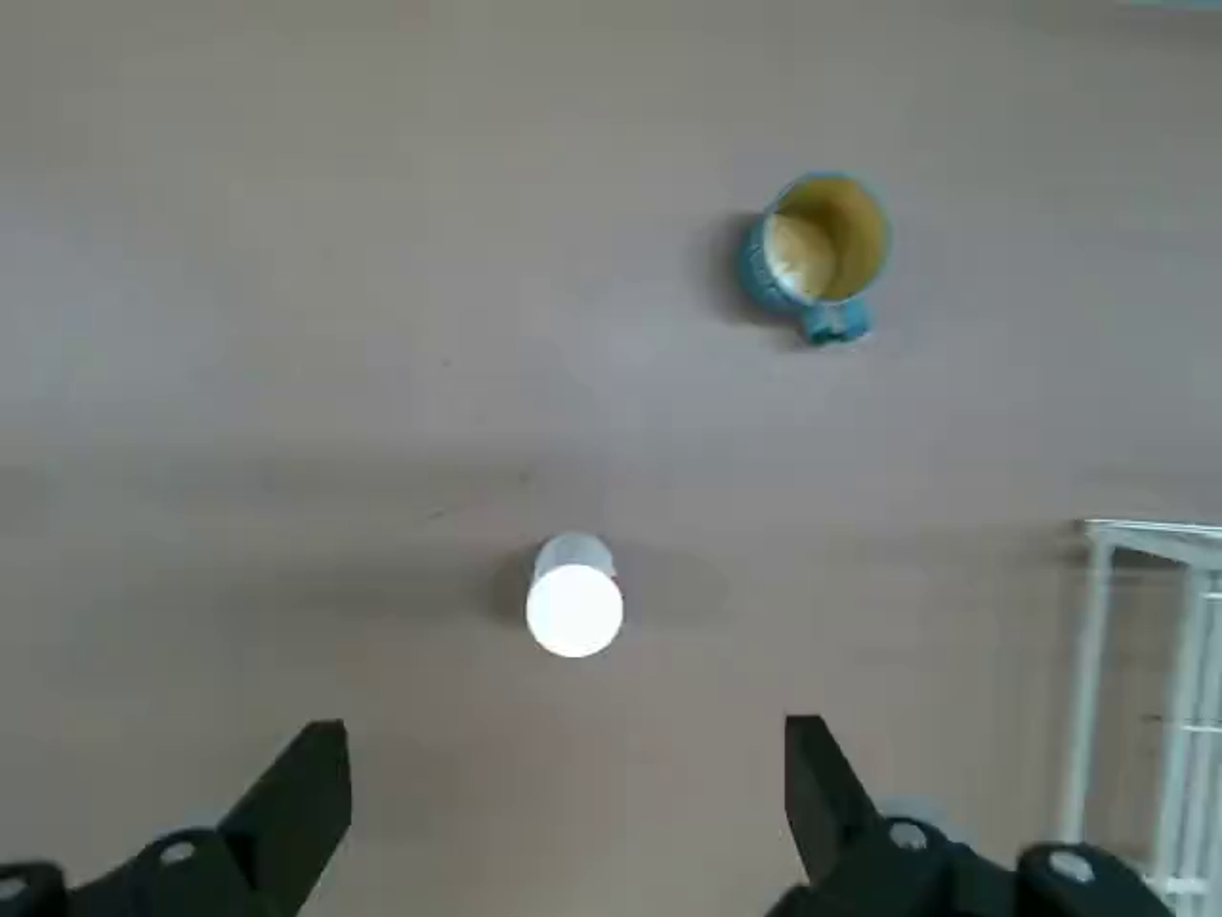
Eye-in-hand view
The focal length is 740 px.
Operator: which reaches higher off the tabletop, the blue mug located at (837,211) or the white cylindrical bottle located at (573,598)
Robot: the white cylindrical bottle
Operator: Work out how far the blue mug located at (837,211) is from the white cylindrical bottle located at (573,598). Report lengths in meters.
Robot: 0.313 m
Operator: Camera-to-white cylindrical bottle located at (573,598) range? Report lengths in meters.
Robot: 0.428 m
